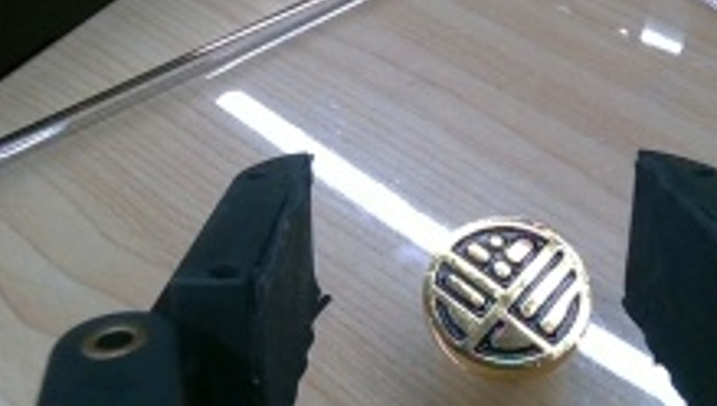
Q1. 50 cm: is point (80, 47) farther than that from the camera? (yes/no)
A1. No

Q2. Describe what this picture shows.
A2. A round, gold-coloured object with a black-recessed raised pattern sits on a shiny wood-grain surface between two dark gripper jaws.

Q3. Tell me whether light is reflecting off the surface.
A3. Yes, it is.

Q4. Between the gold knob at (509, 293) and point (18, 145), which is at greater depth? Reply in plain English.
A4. Seen from the camera, of the gold knob at (509, 293) and point (18, 145) the further one is point (18, 145).

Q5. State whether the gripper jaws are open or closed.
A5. The gripper jaws are open.

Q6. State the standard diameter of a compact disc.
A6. A standard compact disc is 12 centimetres in diameter.

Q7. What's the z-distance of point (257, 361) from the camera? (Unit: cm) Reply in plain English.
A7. Relative to the camera, point (257, 361) sits at a depth of 7.3 cm.

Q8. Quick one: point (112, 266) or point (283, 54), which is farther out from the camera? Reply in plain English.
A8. Checking point (283, 54) against point (112, 266), the farther from the camera turns out to be point (283, 54).

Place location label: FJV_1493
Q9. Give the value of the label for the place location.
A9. The place location label is FJV_1493.

